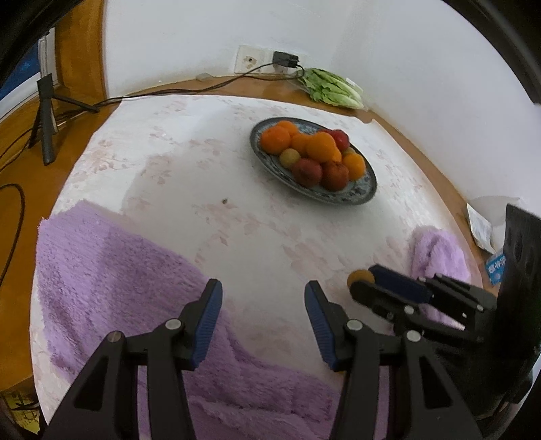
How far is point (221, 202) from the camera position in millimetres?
187

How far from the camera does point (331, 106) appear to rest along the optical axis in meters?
0.443

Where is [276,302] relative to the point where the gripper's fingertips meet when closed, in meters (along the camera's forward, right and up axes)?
(0.018, 0.011, -0.019)

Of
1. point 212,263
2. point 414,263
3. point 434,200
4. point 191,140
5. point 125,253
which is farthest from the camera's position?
point 434,200

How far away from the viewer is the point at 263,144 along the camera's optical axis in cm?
22.1

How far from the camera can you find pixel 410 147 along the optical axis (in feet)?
1.554

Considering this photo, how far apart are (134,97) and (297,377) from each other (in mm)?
485

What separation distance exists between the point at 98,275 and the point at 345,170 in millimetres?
243

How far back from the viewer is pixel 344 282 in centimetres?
17.1

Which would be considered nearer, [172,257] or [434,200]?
[172,257]

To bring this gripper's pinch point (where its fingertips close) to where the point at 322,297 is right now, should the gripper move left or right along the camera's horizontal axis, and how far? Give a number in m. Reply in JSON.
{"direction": "right", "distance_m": 0.030}

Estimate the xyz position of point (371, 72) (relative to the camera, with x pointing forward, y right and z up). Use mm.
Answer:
(487, 378, 550)

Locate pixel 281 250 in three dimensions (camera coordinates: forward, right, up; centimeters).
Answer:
(17.5, 1.6, -1.6)

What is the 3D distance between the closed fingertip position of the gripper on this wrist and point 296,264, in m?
0.049

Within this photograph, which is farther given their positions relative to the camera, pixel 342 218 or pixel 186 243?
pixel 342 218

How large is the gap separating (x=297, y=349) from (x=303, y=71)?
0.588 m

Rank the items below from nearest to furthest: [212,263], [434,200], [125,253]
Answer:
[125,253] < [212,263] < [434,200]

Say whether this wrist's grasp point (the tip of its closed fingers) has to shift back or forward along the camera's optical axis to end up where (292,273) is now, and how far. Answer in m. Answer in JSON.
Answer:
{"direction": "forward", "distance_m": 0.035}

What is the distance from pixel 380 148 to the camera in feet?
1.172

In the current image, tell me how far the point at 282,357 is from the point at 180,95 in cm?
43.4

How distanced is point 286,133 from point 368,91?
61.0 centimetres

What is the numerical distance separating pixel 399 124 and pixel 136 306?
0.795 m

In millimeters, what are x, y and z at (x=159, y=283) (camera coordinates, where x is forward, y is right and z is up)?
(118, -66, -33)

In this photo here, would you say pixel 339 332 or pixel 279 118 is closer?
pixel 339 332

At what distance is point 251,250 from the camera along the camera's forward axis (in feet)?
0.550

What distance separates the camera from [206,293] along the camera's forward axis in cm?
9.9

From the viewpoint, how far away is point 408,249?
0.707 feet
